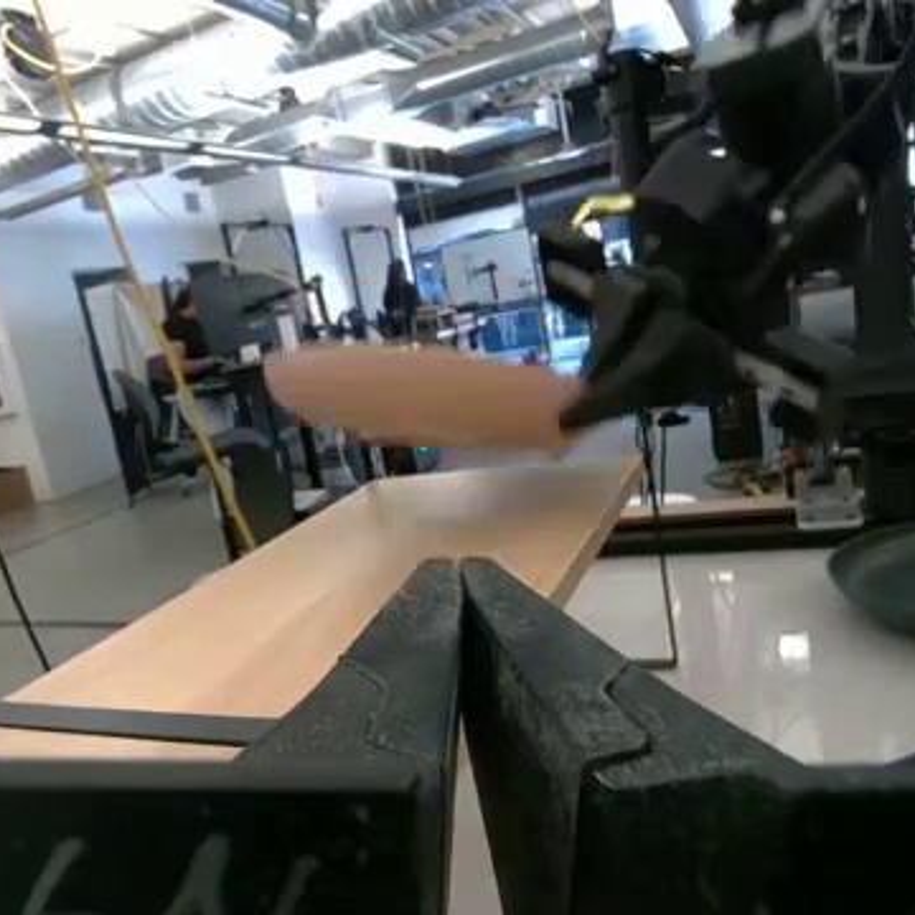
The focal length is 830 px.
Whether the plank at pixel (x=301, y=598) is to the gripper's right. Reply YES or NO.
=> NO.
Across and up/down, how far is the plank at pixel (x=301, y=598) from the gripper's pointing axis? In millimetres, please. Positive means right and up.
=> -48, -128
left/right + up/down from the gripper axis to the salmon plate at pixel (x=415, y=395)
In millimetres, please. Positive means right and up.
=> 4, -46
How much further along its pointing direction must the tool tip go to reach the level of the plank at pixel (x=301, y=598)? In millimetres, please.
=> 232
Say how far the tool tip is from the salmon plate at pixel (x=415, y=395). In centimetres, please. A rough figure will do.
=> 28
